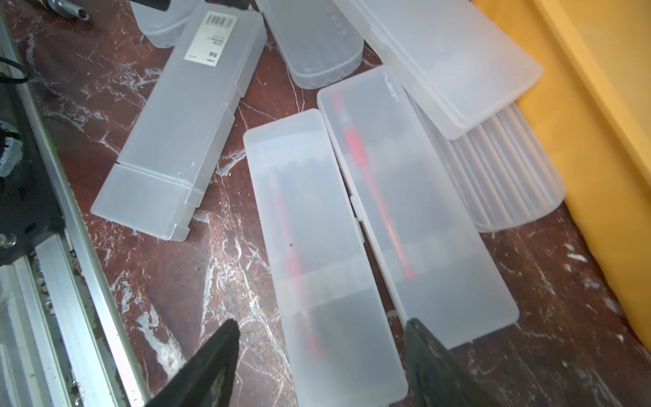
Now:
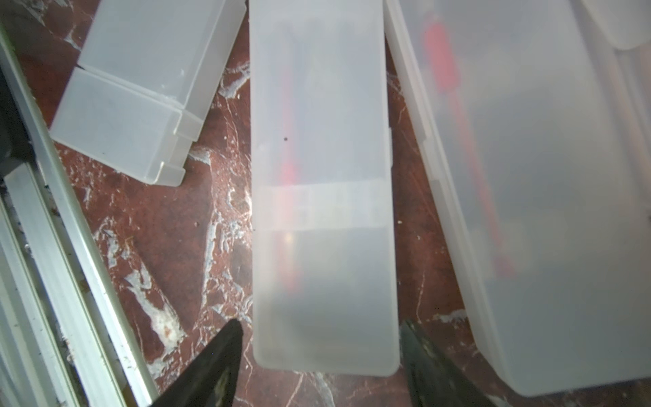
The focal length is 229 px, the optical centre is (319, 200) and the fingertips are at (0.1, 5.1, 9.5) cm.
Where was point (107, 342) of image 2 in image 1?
[115, 381]
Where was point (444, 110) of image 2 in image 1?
[361, 178]
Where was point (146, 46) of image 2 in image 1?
[168, 148]
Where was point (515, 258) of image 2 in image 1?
[415, 265]
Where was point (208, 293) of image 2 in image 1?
[206, 323]
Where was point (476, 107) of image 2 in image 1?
[380, 174]
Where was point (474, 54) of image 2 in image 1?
[375, 143]
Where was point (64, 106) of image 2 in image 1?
[104, 190]
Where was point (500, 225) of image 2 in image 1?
[403, 246]
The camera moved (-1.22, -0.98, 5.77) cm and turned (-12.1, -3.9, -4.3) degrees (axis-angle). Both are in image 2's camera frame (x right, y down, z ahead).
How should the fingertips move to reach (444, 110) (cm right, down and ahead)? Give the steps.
Same point in image 1: (361, 178)
Lens distortion: small
Without the rotation = (361, 178) rotated by (12.1, 3.9, 4.3) degrees = (383, 131)
Parallax in x = 383 - 444 = -61 px
Pixels from centre = 383 - 319 = 64 px
Depth = (focal length × move right - pixels from centre × move ahead) / parallax = (229 × (-1.22) - 64 × 5.77) / (-61) = (-279.38 - 369.28) / (-61) = -648.66 / (-61) = 10.6 cm
Right of the camera ≈ 5.8 cm
Down from the camera ≈ -3.9 cm
From the fingertips = (right, down, depth) - fingertips = (5.8, -3.9, 10.6) - (0.1, 5.1, 9.5) = (5.7, -9.0, 1.1) cm
Is that point where the fingertips would close? no
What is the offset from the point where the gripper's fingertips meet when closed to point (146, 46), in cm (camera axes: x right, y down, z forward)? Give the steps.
Same point in image 1: (168, 148)
Lens distortion: small, but non-square pixels can throw off triangulation
Depth ≈ 12.7 cm
Right of the camera ≈ -9.7 cm
Down from the camera ≈ -8.0 cm
From the fingertips = (right, down, depth) - fingertips = (-9.7, -8.0, 12.7) - (0.1, 5.1, 9.5) = (-9.8, -13.1, 3.2) cm
Is that point where the fingertips would close? no
